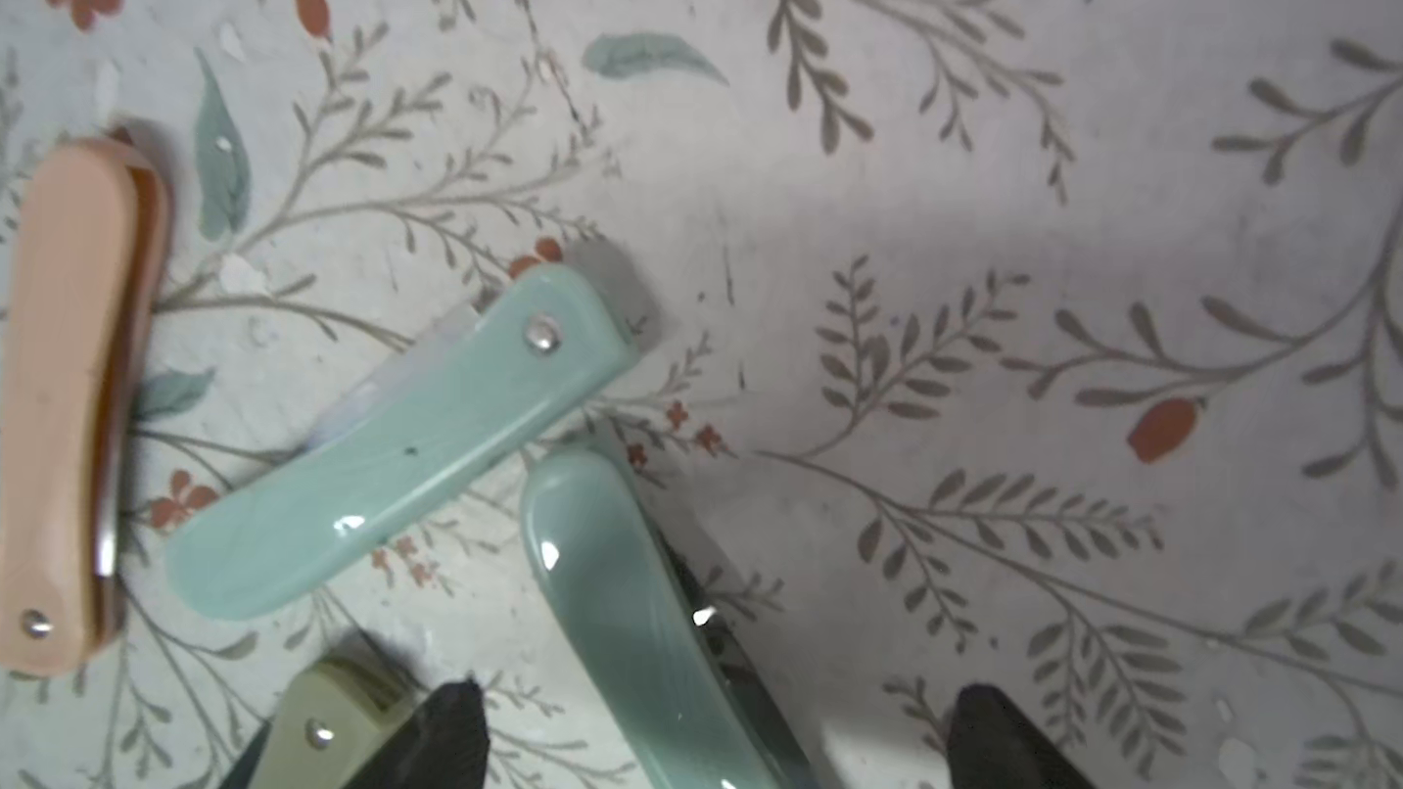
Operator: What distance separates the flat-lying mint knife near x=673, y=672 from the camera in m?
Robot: 0.109
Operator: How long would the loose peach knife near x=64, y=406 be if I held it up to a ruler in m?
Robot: 0.102
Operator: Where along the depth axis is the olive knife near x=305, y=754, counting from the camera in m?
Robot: 0.123
